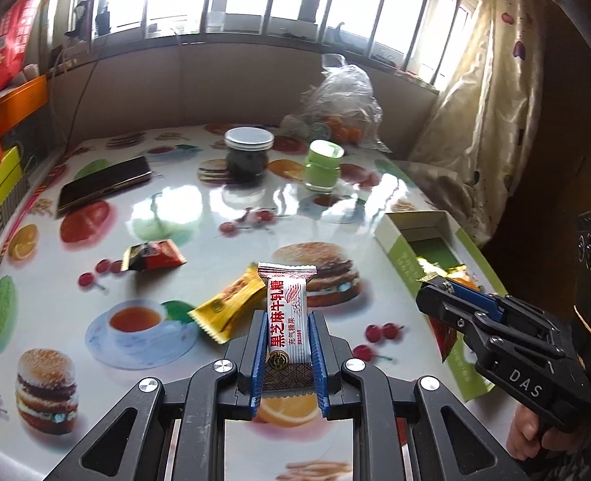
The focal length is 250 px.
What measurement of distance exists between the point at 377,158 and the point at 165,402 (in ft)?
1.853

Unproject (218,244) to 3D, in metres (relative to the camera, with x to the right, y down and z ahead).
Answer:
(-0.082, 0.004, 0.256)

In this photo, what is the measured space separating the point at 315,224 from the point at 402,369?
0.197 meters

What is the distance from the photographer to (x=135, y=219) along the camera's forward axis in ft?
0.836

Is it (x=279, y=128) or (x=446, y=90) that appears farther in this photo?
(x=446, y=90)

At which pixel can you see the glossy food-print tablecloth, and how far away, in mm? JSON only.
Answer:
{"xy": [190, 210], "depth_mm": 285}

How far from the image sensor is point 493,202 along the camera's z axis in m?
0.555

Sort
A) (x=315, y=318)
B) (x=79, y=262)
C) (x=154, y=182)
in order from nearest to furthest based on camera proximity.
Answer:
(x=315, y=318), (x=79, y=262), (x=154, y=182)

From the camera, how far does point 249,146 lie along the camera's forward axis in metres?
0.317

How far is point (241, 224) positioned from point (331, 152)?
6.56 inches

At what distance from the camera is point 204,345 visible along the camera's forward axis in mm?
178

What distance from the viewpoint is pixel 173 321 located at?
185 millimetres

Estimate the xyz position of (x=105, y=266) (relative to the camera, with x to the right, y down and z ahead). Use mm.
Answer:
(-199, 25, 202)

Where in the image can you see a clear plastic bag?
(338, 102)

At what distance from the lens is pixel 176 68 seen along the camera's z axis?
1.319ft

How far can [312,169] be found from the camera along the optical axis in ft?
1.127

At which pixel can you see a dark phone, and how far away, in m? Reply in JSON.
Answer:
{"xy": [102, 186], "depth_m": 0.273}

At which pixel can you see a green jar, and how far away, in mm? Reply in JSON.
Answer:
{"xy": [323, 166], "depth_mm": 337}

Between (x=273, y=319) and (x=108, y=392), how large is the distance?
0.161m

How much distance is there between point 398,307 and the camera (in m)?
0.244

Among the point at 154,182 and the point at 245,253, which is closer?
the point at 245,253

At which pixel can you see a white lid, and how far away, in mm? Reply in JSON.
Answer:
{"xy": [249, 136], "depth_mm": 328}

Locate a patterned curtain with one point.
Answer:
[484, 102]
